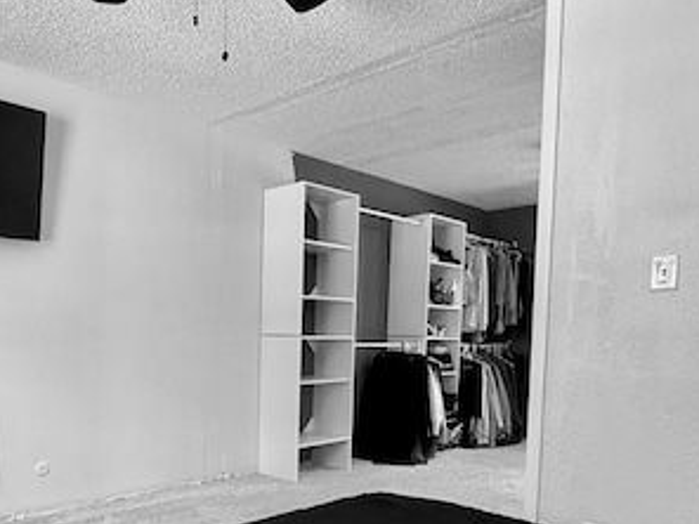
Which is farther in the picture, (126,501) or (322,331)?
(322,331)

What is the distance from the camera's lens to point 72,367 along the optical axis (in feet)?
10.3

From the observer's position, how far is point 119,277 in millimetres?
3456

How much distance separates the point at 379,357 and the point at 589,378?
8.36 ft

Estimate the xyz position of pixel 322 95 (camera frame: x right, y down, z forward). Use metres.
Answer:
(-0.19, -0.88, 3.72)

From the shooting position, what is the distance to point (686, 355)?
2453mm

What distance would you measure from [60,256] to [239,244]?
135 cm

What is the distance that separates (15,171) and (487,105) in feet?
8.52

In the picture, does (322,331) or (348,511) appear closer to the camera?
(348,511)

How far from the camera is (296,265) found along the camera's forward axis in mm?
4252

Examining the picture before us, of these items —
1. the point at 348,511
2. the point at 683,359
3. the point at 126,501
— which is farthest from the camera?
the point at 126,501

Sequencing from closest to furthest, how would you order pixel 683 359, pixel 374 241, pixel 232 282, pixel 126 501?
pixel 683 359 < pixel 126 501 < pixel 232 282 < pixel 374 241

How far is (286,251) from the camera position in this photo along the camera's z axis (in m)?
4.30

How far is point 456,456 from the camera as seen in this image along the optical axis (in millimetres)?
5203

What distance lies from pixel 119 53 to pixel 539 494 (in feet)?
8.81

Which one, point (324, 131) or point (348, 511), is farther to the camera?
point (324, 131)

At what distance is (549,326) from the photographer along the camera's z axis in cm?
273

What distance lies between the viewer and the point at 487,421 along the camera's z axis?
5.73 metres

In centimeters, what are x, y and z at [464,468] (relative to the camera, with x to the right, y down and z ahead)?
(81, 153, 476)

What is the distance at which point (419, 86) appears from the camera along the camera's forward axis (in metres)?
3.67

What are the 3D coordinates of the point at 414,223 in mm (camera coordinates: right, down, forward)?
(465, -276, 5538)

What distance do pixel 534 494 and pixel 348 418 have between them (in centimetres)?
207

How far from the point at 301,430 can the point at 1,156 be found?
2.77 meters
